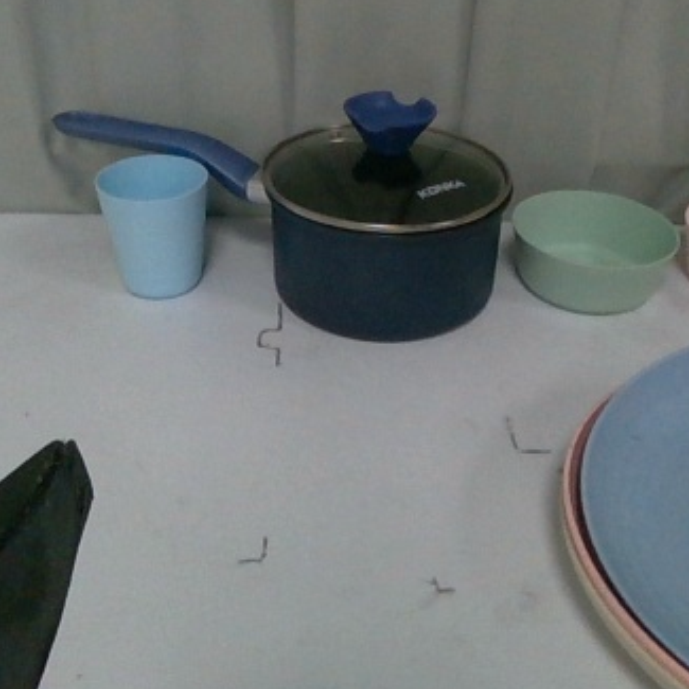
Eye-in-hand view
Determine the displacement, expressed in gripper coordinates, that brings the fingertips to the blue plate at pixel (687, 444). It's 18.2 cm to the right, 24.0 cm down and 27.1 cm forward in the gripper's frame.
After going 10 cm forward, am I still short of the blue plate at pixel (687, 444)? yes
